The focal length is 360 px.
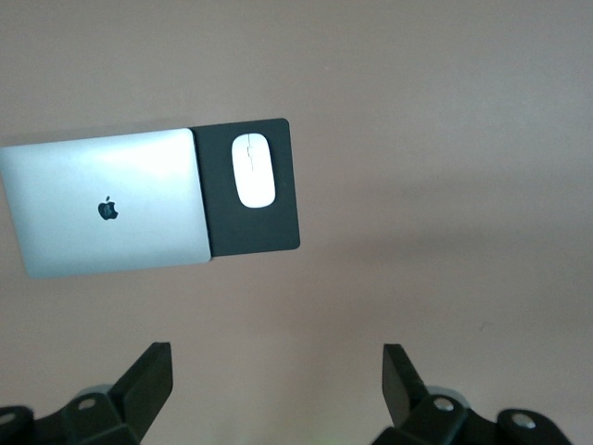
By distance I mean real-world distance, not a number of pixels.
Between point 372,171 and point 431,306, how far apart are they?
10.02 inches

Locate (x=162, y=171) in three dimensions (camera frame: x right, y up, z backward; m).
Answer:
(-0.210, 0.084, -0.550)

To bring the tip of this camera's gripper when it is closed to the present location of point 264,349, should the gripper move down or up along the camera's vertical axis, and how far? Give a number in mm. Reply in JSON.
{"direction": "down", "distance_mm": 150}

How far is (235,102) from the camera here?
0.544m

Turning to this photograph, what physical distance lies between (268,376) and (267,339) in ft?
0.234

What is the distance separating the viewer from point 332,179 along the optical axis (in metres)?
0.570

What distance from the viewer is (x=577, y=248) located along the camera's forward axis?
60.0cm

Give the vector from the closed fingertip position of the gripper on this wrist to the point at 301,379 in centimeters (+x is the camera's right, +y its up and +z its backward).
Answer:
(1.4, -20.9, -46.9)

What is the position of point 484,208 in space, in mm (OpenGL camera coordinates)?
(302, 30, -583)

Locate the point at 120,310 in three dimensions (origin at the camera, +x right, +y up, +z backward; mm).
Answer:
(-301, -141, -602)

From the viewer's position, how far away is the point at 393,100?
1.801 feet

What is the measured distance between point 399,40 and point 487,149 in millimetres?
218

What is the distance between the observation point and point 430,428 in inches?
3.67

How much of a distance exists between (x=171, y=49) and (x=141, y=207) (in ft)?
0.791

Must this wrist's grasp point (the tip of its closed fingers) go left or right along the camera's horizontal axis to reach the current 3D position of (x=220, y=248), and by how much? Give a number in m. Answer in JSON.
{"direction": "left", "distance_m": 0.119}

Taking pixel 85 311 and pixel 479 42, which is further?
pixel 85 311

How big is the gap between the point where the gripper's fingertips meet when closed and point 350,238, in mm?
436

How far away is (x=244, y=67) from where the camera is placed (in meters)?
0.535

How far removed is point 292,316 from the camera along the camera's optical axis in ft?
2.004

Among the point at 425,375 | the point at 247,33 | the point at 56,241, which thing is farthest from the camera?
the point at 425,375

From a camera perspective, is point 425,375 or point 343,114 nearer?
point 343,114

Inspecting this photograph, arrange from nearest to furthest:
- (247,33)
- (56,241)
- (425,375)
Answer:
(247,33)
(56,241)
(425,375)

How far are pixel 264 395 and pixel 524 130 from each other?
0.621 meters

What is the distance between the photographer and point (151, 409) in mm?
131

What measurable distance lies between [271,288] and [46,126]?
1.407 feet

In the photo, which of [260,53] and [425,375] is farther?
[425,375]

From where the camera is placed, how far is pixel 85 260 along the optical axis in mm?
576
